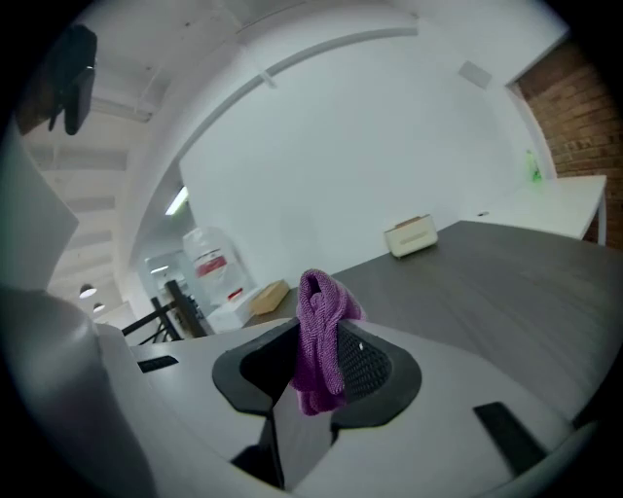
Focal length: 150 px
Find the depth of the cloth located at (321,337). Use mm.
92
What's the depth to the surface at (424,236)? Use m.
0.505
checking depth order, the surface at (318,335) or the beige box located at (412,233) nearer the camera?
surface at (318,335)
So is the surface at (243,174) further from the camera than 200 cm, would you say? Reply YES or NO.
NO
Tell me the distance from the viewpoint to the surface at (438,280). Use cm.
33.2
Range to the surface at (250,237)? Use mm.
858
